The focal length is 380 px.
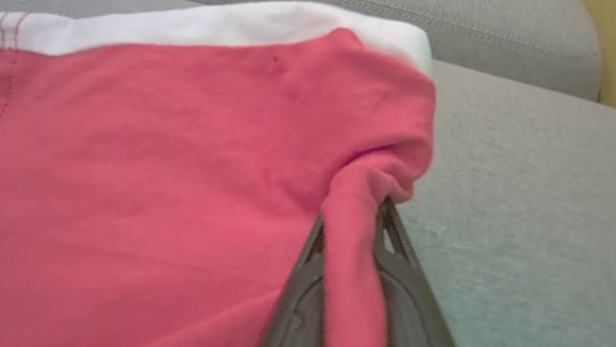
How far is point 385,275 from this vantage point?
0.075m

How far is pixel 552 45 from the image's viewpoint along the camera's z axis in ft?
1.323

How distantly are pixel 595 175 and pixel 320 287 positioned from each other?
0.682ft

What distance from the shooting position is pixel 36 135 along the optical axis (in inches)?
4.75

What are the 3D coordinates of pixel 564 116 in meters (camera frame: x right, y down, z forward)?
(0.178, -0.040, 0.244)

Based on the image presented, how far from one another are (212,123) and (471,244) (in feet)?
0.378

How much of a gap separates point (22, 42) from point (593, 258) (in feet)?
0.794

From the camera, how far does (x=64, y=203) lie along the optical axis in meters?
0.110

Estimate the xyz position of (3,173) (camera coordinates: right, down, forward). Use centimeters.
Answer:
(-8.5, 0.0, 11.4)

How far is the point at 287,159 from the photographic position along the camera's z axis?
0.365 feet

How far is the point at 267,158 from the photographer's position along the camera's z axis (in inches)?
4.44

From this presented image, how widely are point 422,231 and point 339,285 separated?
3.84 inches

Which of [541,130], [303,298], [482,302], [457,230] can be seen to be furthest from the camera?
[541,130]

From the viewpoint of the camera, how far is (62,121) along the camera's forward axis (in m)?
0.122

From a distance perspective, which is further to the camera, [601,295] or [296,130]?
[601,295]

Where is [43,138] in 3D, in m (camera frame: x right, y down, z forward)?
(-0.077, -0.010, 0.120)

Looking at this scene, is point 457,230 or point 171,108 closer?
point 171,108

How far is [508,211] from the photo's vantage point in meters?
0.171

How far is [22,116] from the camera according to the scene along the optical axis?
12.7 centimetres

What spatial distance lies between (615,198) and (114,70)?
0.798 ft

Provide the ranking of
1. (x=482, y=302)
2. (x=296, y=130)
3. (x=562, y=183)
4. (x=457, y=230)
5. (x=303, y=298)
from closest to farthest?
1. (x=303, y=298)
2. (x=296, y=130)
3. (x=482, y=302)
4. (x=457, y=230)
5. (x=562, y=183)

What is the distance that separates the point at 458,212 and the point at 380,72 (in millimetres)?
93

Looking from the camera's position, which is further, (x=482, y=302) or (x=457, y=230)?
(x=457, y=230)
